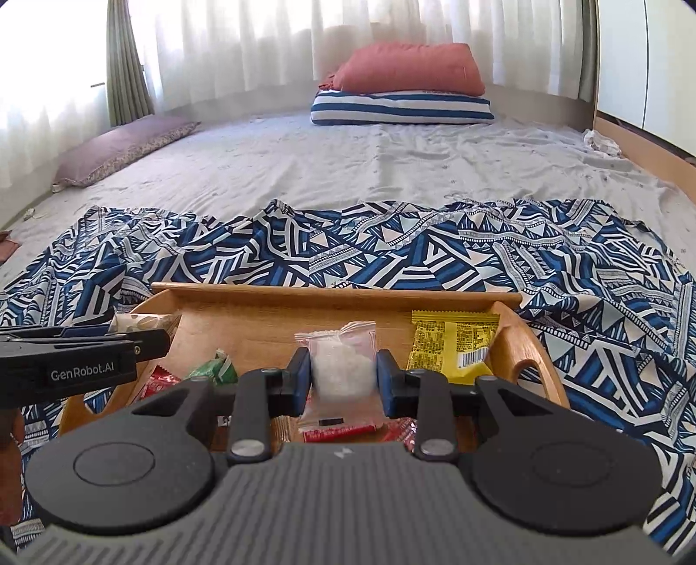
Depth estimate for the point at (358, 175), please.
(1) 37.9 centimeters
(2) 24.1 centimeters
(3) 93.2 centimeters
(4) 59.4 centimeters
(4) 59.4 centimeters
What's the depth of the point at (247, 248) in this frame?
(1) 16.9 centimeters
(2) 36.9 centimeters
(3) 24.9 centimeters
(2) 36.9 centimeters
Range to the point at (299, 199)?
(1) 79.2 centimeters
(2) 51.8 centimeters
(2) 51.8 centimeters
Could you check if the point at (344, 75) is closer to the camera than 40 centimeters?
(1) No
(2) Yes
(1) No
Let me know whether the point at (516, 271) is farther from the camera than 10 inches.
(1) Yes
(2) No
(1) Yes
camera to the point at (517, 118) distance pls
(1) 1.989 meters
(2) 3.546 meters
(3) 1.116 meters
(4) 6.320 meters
(3) 1.116 meters
